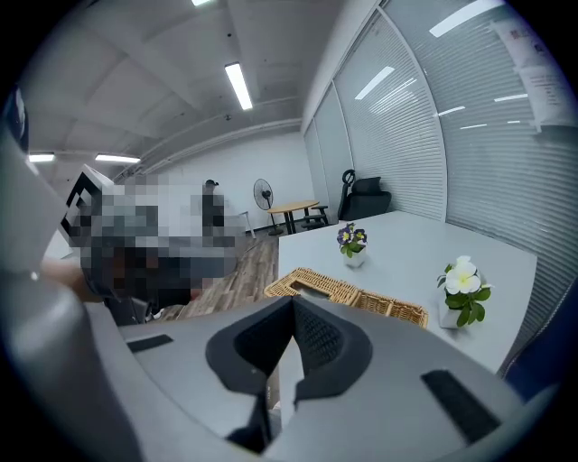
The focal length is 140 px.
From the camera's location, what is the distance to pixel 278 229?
3.654 m

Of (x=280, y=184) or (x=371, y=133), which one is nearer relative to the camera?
(x=371, y=133)

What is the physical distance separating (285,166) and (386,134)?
2.977 meters

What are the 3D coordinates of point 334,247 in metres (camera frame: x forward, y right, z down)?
(0.647, 0.205, 0.089)

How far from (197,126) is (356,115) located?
154.90 inches

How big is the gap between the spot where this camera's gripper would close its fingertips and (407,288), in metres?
0.405

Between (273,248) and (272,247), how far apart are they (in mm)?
71

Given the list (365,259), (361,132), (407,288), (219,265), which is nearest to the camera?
(219,265)

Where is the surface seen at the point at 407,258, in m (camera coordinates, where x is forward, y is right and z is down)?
(0.419, 0.433, 0.109)

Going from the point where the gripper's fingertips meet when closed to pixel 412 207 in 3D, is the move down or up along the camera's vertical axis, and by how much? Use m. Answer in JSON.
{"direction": "up", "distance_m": 0.220}

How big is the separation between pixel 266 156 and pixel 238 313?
13.031ft

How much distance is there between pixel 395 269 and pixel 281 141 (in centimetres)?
395.1

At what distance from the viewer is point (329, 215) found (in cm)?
282.2

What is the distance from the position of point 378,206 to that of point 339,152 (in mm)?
1142

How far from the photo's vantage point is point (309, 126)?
8.603 feet

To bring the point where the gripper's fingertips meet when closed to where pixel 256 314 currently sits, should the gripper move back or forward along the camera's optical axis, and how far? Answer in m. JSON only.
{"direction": "back", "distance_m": 0.026}

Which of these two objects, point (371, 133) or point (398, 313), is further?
point (371, 133)

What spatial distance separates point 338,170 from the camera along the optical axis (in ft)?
6.412

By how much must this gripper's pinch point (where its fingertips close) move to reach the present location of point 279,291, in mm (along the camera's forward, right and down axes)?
(190, -23, 91)

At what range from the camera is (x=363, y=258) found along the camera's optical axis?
0.471 metres

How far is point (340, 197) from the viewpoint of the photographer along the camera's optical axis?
213.0 cm

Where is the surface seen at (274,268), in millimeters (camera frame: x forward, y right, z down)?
(2003, -277, 589)

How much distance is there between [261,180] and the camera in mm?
3304

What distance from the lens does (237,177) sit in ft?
11.482

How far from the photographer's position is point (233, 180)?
11.538ft

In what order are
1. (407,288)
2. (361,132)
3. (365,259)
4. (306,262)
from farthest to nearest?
(361,132)
(306,262)
(365,259)
(407,288)

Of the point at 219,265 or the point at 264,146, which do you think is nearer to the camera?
the point at 219,265
